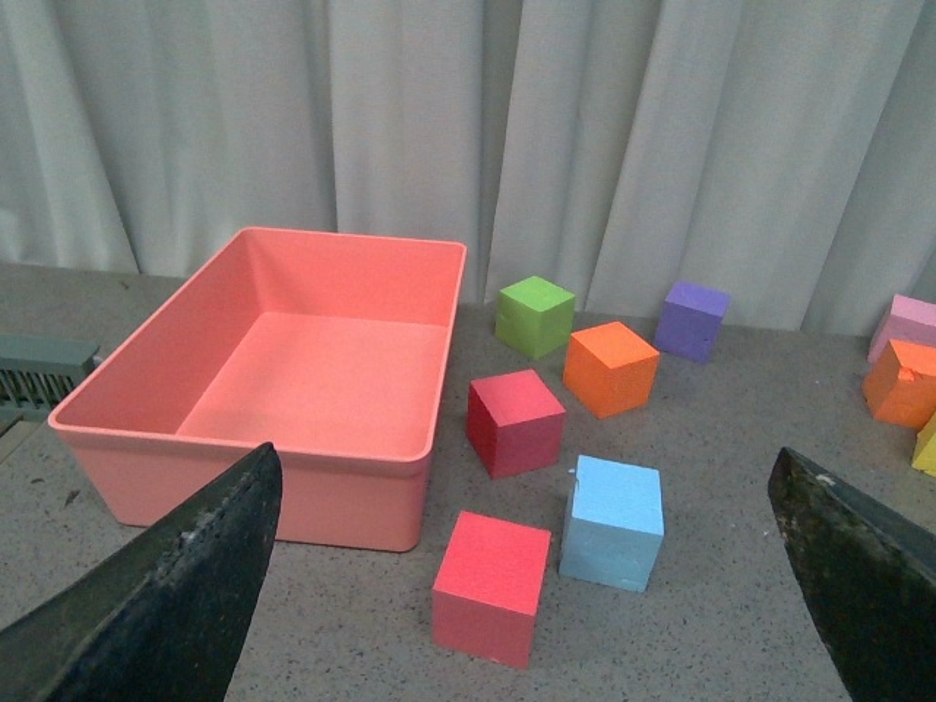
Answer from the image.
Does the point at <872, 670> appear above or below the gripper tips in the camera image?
below

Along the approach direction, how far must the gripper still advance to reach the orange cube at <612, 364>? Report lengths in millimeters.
about 377mm

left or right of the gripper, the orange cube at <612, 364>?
right

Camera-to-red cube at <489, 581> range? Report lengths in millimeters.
about 339mm

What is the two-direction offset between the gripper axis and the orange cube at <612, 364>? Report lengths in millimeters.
122mm right; 202mm down

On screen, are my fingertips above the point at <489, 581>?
yes

